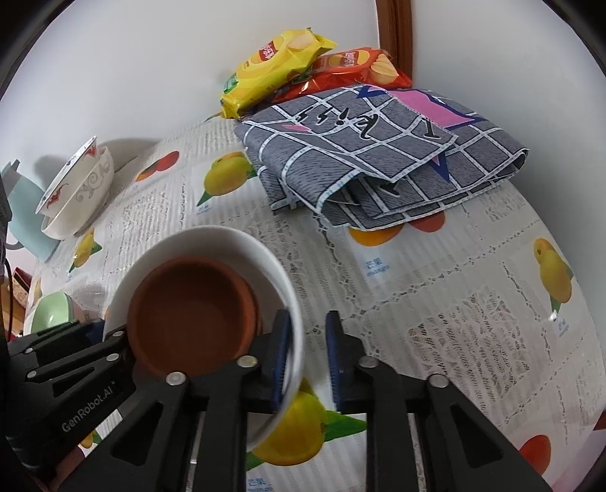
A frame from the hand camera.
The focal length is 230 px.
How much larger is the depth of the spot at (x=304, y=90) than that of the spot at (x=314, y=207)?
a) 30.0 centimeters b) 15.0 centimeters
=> b) 15.0 centimeters
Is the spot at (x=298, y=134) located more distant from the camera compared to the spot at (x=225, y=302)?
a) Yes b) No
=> a) Yes
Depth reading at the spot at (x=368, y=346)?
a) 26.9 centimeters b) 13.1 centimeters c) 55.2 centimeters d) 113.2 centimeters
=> b) 13.1 centimeters
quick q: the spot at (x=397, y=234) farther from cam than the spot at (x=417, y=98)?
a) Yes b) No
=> b) No
